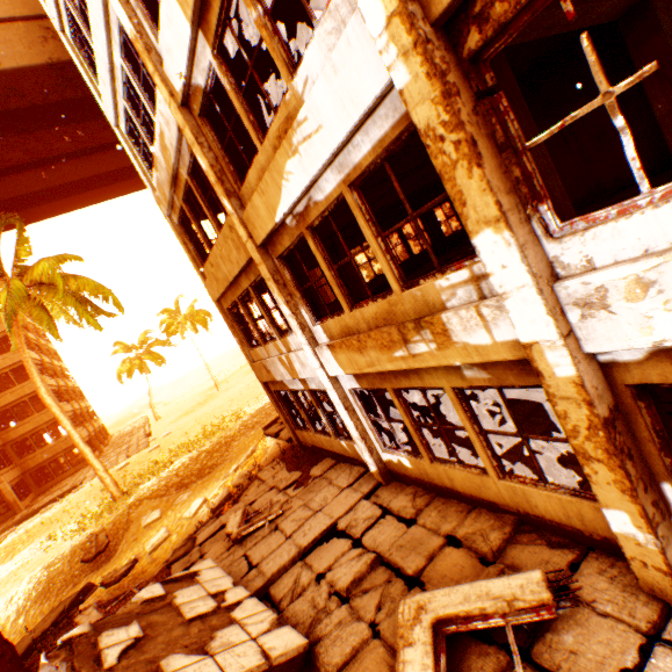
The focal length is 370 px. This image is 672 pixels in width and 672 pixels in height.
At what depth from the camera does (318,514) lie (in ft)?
26.6

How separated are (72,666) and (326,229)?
35.1 ft

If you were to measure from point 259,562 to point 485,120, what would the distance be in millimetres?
8336

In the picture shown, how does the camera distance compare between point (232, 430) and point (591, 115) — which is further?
point (232, 430)

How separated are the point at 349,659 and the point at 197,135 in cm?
882

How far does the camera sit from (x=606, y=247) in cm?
294

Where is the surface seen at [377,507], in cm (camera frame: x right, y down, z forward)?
(82, 342, 742)

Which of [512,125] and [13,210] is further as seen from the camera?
[13,210]

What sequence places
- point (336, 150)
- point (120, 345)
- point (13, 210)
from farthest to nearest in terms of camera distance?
point (120, 345), point (13, 210), point (336, 150)

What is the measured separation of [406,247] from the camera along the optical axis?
15845 mm

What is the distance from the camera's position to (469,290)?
4.13 metres

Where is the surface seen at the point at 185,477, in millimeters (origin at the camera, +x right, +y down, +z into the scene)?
(-7826, 7317, 18870)

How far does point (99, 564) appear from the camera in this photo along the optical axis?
14793 mm

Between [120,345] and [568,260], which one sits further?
[120,345]

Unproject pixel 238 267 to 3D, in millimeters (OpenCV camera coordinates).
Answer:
(-2345, -1635, 8801)

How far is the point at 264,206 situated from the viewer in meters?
6.44

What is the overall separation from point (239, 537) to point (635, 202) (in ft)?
31.1

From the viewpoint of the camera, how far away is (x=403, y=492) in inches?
289

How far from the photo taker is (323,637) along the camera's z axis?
507cm

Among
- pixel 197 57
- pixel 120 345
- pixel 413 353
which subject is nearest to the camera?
pixel 413 353

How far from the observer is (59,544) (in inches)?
658

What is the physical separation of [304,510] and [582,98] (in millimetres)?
9946

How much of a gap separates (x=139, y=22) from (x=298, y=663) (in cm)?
1083
